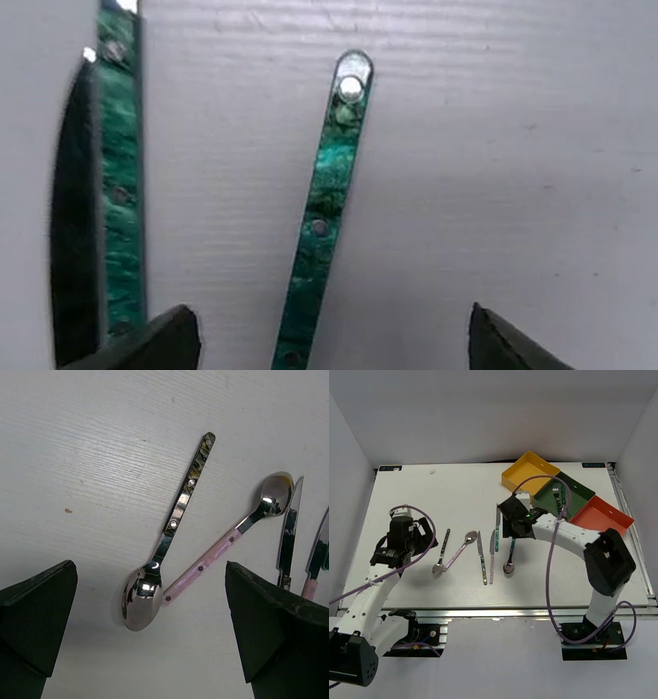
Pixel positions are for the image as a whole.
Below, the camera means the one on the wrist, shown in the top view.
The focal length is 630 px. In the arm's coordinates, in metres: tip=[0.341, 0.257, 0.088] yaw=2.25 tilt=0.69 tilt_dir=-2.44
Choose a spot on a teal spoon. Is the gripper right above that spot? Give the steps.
Teal spoon: pixel (311, 268)
Spot straight below the gripper: (346, 262)
Error right in the image ≈ -0.011 m
Error up in the image ≈ 0.000 m
Image right, in the arm's axes = (cos(yaw), sin(yaw)) = (cos(2.25), sin(2.25)) = (-0.628, 0.778)
Image up, in the arm's axes = (-sin(yaw), cos(yaw)) = (-0.778, -0.628)
Move = error right × image right + error up × image up = -0.011 × (-0.628, 0.778) + 0.000 × (-0.778, -0.628) = (0.007, -0.009) m
New position = tip + move = (0.341, 0.257) + (0.007, -0.009) = (0.348, 0.248) m
Distance to move = √(0.007² + (-0.009)²) = 0.011 m
Lined up (within 0.02 m)? 0.011 < 0.02, so yes
